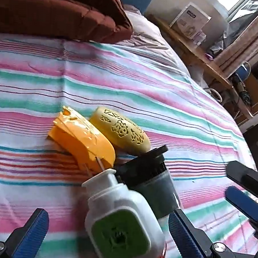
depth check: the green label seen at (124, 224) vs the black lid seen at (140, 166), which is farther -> black lid
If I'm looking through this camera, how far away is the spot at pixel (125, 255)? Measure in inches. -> 3.8
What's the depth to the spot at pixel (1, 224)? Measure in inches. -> 3.4
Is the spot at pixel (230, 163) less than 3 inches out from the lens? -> No
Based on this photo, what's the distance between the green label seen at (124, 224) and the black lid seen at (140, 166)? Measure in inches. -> 2.0
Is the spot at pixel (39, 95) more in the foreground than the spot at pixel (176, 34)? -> Yes
